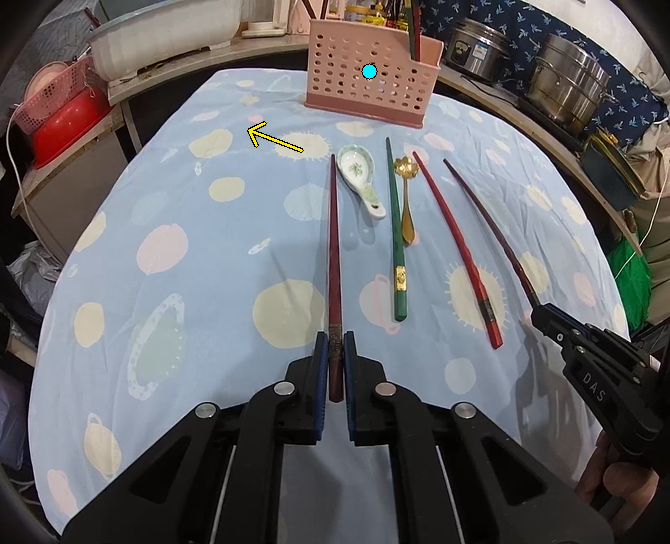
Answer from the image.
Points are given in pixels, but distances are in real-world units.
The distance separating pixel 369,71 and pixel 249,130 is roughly 185 mm.
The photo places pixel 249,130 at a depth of 271 mm.
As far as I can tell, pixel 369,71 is 276 mm from the camera.
